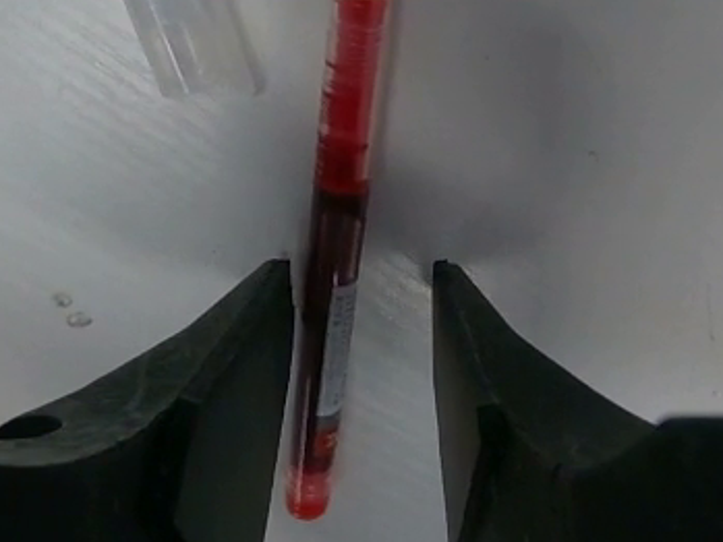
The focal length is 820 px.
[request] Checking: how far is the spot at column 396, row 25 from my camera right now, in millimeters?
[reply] 128 mm
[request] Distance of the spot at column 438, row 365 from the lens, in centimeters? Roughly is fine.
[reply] 15 cm
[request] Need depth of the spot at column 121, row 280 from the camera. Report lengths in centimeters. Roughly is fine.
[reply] 15 cm
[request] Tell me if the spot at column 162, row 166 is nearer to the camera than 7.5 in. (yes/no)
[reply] yes
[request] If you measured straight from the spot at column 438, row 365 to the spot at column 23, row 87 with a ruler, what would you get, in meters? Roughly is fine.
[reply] 0.08 m
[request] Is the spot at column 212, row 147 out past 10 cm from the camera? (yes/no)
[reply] yes
